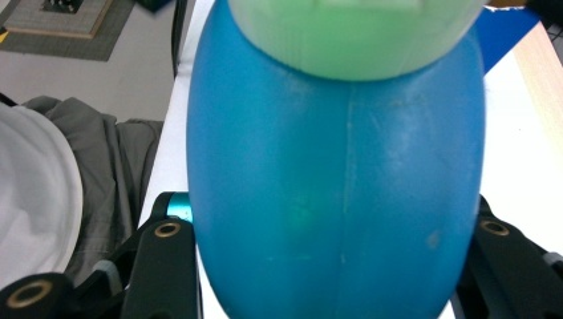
Question: Determine whether point x=35, y=31 or point x=45, y=241 is closer to the camera. Answer in a sentence.
Answer: It's point x=45, y=241.

Question: How far into the scene is point x=128, y=69, counting from the camera, in cm? Tell me briefly.
Answer: Around 130.5 cm.

Question: Depth of point x=167, y=208 from the viewer, in cm? Answer in a sentence.
Answer: Its depth is about 8.3 cm.

